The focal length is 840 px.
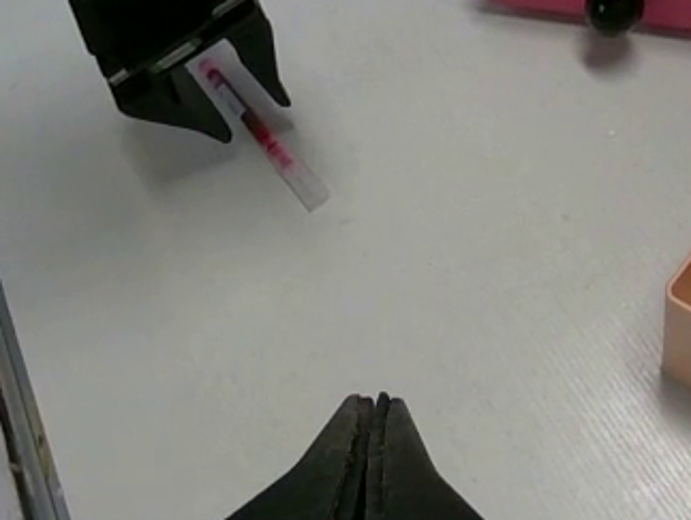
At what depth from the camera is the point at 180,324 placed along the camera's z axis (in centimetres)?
47.8

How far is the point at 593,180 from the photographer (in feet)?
1.43

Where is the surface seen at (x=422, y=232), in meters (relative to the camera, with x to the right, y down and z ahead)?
(0.042, -0.014, 0.454)

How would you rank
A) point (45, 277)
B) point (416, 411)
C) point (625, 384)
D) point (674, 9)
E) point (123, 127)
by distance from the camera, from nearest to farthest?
point (625, 384)
point (416, 411)
point (674, 9)
point (45, 277)
point (123, 127)

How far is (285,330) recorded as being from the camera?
454mm

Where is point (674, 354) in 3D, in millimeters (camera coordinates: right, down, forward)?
(143, 41, 351)

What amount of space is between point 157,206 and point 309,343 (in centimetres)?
14.2

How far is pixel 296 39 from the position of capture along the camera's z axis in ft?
1.79

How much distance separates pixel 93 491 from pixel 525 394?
0.23 m

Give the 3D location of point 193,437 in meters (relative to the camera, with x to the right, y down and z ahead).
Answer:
(-0.080, 0.094, 0.443)

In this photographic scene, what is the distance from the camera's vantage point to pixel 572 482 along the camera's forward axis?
1.215ft

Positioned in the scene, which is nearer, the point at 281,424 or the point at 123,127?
the point at 281,424

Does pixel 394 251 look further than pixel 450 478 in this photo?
Yes

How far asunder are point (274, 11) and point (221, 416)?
0.890ft

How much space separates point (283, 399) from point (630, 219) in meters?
0.20

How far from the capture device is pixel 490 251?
43.6cm

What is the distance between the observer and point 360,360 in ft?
1.42

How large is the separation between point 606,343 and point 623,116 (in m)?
0.13

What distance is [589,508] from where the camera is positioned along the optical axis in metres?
0.36

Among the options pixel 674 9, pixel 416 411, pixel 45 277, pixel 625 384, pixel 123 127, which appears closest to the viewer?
pixel 625 384

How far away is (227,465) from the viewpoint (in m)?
0.43

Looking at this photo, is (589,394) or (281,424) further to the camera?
(281,424)

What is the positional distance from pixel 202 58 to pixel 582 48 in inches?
9.54
